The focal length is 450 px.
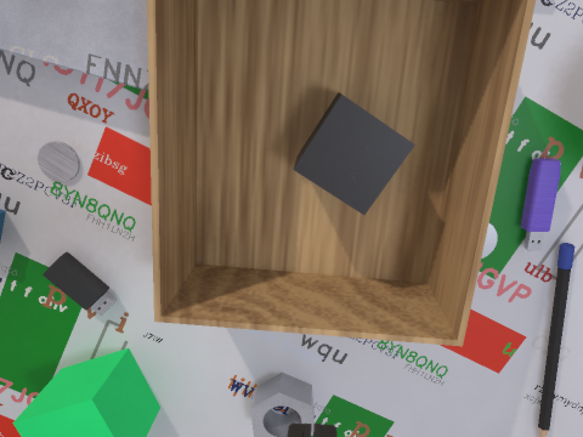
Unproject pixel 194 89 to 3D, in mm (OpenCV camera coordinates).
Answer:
(-50, -68, 238)

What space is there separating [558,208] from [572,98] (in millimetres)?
62

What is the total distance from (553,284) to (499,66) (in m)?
0.152

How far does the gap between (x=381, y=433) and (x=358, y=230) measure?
15.2 centimetres

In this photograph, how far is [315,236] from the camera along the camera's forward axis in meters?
0.264

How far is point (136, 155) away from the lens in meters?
0.259

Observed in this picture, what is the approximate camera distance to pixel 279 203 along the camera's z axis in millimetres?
259

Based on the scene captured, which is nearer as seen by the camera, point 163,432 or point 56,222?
point 56,222

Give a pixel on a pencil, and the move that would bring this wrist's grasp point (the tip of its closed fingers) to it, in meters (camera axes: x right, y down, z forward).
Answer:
[555, 335], offset (0.159, 0.016, 0.149)

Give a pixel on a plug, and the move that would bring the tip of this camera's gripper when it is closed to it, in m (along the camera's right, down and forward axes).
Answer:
(539,200), offset (0.133, -0.067, 0.122)

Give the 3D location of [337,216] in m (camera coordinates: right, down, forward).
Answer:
(0.027, -0.001, 0.259)

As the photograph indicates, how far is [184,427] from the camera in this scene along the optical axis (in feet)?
1.032

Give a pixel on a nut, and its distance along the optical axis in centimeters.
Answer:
[281, 395], 27.8 centimeters

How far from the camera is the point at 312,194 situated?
0.841 ft

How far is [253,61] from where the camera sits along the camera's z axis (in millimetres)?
237

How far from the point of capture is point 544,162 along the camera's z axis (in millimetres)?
236

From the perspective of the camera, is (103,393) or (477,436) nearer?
(103,393)

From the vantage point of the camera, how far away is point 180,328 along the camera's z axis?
0.955 ft

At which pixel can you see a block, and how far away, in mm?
(92, 401), 251 mm

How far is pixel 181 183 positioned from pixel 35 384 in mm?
191

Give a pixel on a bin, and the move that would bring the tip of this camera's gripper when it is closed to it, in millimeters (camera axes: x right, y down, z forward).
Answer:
[282, 225], offset (-11, -53, 143)

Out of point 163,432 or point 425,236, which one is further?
point 163,432

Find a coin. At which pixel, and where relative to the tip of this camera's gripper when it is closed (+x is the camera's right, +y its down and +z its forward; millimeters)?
(58,162), offset (-137, -89, 141)
